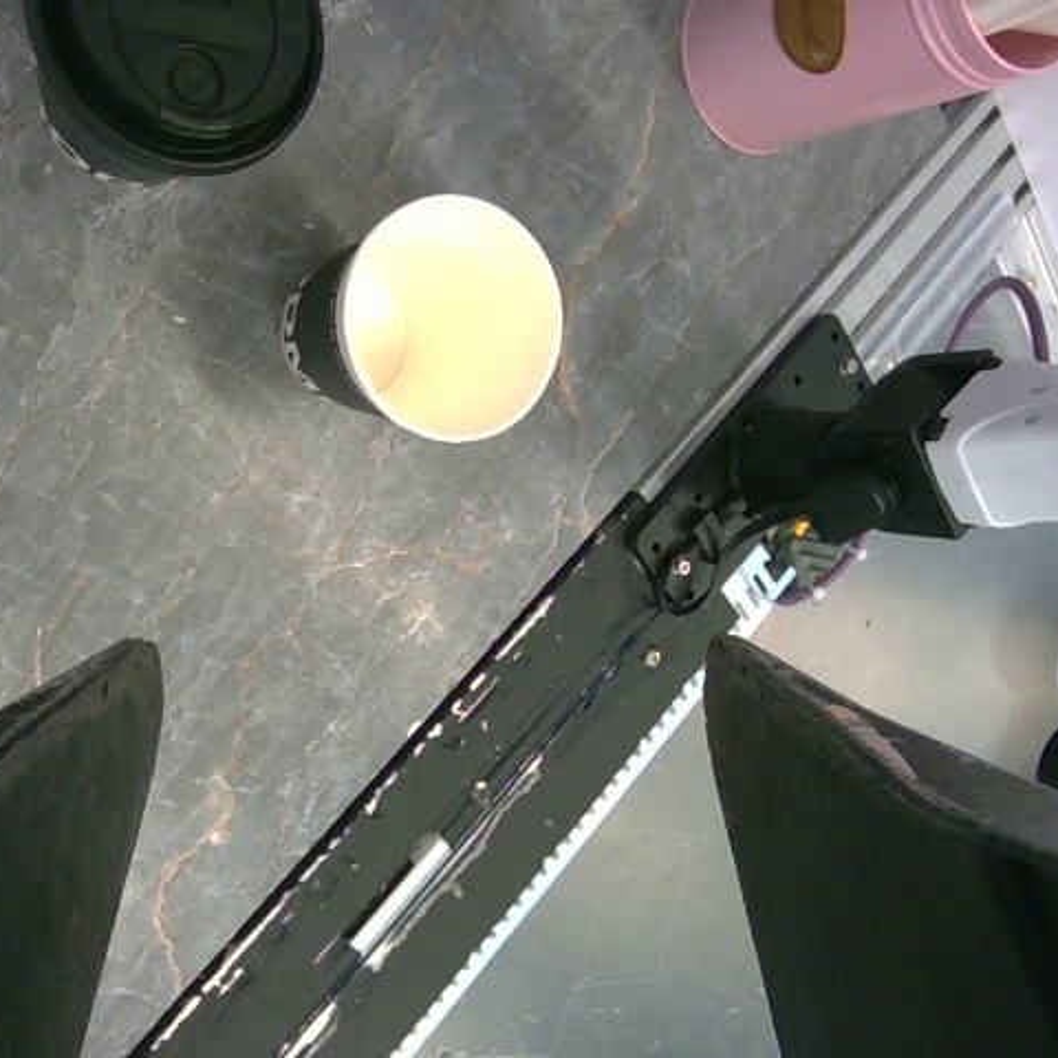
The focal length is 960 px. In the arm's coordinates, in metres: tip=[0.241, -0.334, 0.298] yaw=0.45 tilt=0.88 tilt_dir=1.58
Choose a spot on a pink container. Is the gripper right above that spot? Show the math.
Pink container: at (902, 56)
Spot straight below the gripper: (124, 511)
Gap right in the image ≈ 0.316 m
Gap up in the image ≈ 0.195 m
Image right, in the arm's axes = (cos(yaw), sin(yaw)) = (cos(0.45), sin(0.45)) = (0.900, 0.435)
Image up, in the arm's axes = (-sin(yaw), cos(yaw)) = (-0.435, 0.900)
Move = gap right × image right + gap up × image up = 0.316 × (0.900, 0.435) + 0.195 × (-0.435, 0.900) = (0.200, 0.313) m
Goal = tip + move = (0.241, -0.334) + (0.200, 0.313) = (0.441, -0.021) m
Distance to move = √(0.200² + 0.313²) = 0.371 m
Lined up (within 0.02 m)? 0.371 ≥ 0.02, so no
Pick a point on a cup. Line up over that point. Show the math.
Cup: at (422, 320)
Spot straight below the gripper: (124, 511)
Gap right in the image ≈ 0.127 m
Gap up in the image ≈ 0.082 m
Image right, in the arm's axes = (cos(yaw), sin(yaw)) = (cos(0.45), sin(0.45)) = (0.900, 0.435)
Image up, in the arm's axes = (-sin(yaw), cos(yaw)) = (-0.435, 0.900)
Move = gap right × image right + gap up × image up = 0.127 × (0.900, 0.435) + 0.082 × (-0.435, 0.900) = (0.079, 0.129) m
Goal = tip + move = (0.241, -0.334) + (0.079, 0.129) = (0.320, -0.205) m
Distance to move = √(0.079² + 0.129²) = 0.151 m
Already lined up (within 0.02 m)? 0.151 ≥ 0.02, so no
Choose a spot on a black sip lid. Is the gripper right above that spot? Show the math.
Black sip lid: at (181, 78)
Spot straight below the gripper: (124, 511)
Gap right in the image ≈ 0.002 m
Gap up in the image ≈ 0.137 m
Image right, in the arm's axes = (cos(yaw), sin(yaw)) = (cos(0.45), sin(0.45)) = (0.900, 0.435)
Image up, in the arm's axes = (-sin(yaw), cos(yaw)) = (-0.435, 0.900)
Move = gap right × image right + gap up × image up = 0.002 × (0.900, 0.435) + 0.137 × (-0.435, 0.900) = (-0.058, 0.124) m
Goal = tip + move = (0.241, -0.334) + (-0.058, 0.124) = (0.183, -0.210) m
Distance to move = √((-0.058)² + 0.124²) = 0.137 m
Lined up (within 0.02 m)? 0.137 ≥ 0.02, so no
